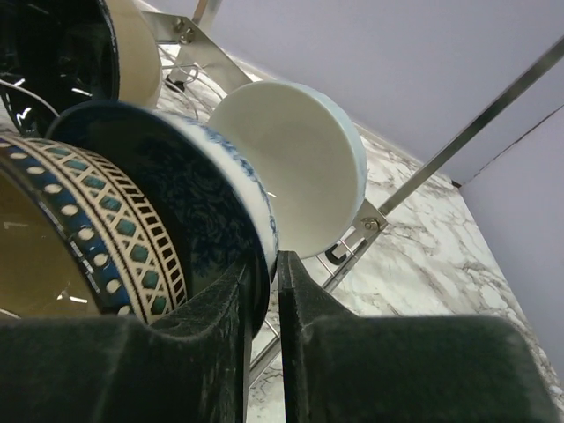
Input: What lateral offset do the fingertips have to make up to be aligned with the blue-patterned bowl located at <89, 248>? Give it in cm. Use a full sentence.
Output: I need to move sideways to line up with the blue-patterned bowl located at <89, 248>, and the move is 4.2 centimetres to the left.
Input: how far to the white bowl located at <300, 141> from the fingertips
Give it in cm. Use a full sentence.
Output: Measured at the fingertips, my distance to the white bowl located at <300, 141> is 9.0 centimetres.
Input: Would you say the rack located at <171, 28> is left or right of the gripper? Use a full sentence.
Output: Relative to the end effector, the rack located at <171, 28> falls on the left.
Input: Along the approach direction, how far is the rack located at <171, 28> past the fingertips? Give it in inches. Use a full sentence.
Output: The approach-axis offset between the TCP and the rack located at <171, 28> is 10.8 inches.
